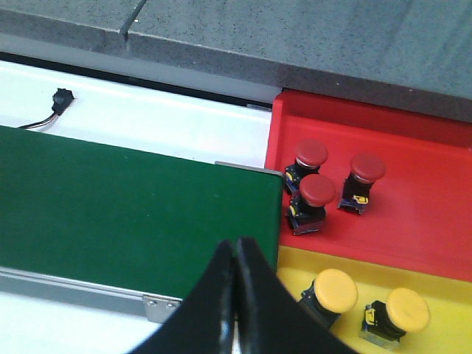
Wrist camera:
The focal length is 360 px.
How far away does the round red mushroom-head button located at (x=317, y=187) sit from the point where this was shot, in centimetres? 38 centimetres, roughly.
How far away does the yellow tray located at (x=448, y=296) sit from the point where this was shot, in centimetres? 39 centimetres, roughly.
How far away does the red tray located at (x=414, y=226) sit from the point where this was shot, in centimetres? 45 centimetres, roughly.
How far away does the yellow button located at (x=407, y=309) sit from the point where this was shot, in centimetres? 31 centimetres, roughly.
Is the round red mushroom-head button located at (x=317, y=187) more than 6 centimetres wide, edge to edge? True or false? false
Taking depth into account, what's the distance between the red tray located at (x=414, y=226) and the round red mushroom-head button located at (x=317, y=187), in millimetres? It comes to 162 millimetres.
